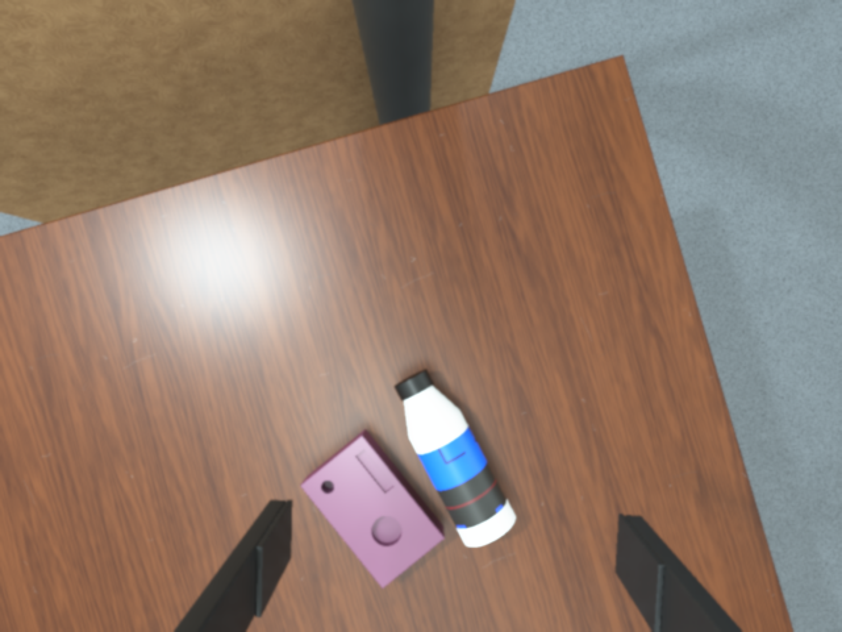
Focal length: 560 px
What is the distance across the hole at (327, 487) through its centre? ~1.1 cm
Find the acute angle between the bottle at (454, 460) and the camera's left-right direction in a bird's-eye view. ~62°
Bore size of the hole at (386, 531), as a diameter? ~2.4 cm
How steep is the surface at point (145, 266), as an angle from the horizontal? ~0°
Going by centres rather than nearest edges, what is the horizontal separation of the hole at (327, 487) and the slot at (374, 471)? ~4.0 cm
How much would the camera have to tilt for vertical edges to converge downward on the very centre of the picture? ~1°
